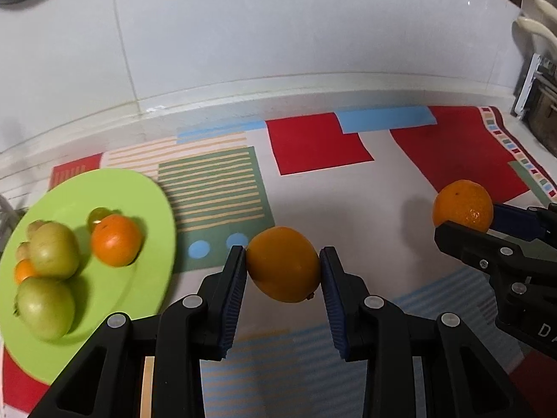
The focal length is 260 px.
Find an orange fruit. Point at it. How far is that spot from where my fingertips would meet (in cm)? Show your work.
Where the fingertips would meet: pixel (282, 255), depth ≈ 13.1 cm
Orange fruit: pixel (282, 261), depth ≈ 10.6 cm
Ahead = object depth - fingertip depth = 10.6 - 13.1 = -2.5 cm
Right of the fingertips ≈ 0.0 cm
Down from the fingertips ≈ -0.4 cm
Distance = √(ahead² + right² + down²) = √((-2.5)² + 0.0² + (-0.4)²) = 2.5 cm
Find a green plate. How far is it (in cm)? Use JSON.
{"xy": [136, 288], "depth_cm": 15.3}
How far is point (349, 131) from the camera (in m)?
0.299
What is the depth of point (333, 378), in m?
0.125
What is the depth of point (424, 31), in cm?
27.7
